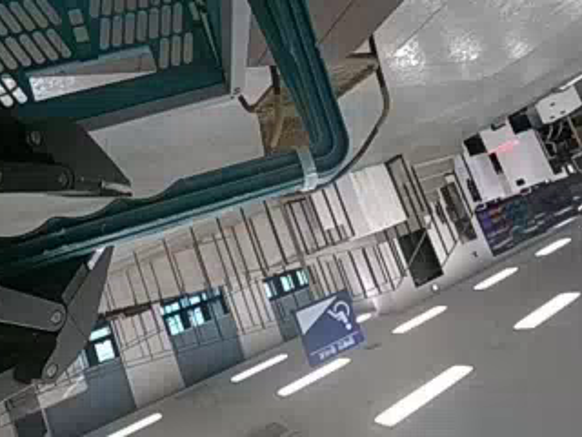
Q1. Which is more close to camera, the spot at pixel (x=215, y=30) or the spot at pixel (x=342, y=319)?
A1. the spot at pixel (x=215, y=30)

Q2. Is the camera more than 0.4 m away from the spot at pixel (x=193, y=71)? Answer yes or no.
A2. no

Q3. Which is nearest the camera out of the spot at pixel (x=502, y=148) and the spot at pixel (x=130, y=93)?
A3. the spot at pixel (x=130, y=93)

